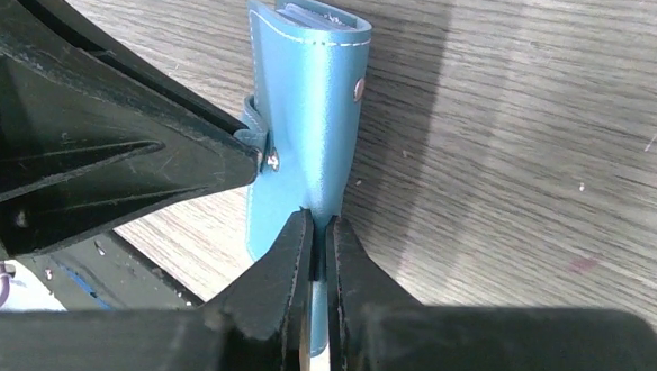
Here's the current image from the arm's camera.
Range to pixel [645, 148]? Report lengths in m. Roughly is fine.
Approx. 0.12 m
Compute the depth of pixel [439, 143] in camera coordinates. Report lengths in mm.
Approx. 159 mm
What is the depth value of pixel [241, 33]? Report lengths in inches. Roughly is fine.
Approx. 8 in
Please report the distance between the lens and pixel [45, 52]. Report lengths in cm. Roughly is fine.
Approx. 11 cm
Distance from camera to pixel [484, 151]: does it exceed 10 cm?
Yes
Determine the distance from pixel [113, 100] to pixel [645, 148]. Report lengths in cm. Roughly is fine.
Approx. 14 cm
